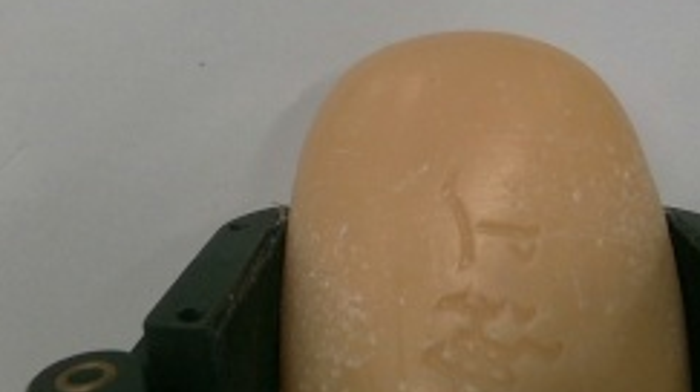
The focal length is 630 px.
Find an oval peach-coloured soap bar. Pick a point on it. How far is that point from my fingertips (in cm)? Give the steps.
Where the fingertips would meet: pixel (459, 258), depth ≈ 11.4 cm
Oval peach-coloured soap bar: pixel (488, 384), depth ≈ 6.8 cm
Ahead = object depth − fingertip depth = 6.8 − 11.4 = -4.6 cm
Right of the fingertips ≈ -0.1 cm
Down from the fingertips ≈ 1.1 cm
Total distance = √(ahead² + right² + down²) = √((-4.6)² + (-0.1)² + 1.1²) = 4.7 cm
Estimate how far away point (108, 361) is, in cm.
6.7
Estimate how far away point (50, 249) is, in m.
0.112
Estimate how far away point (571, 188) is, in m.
0.077
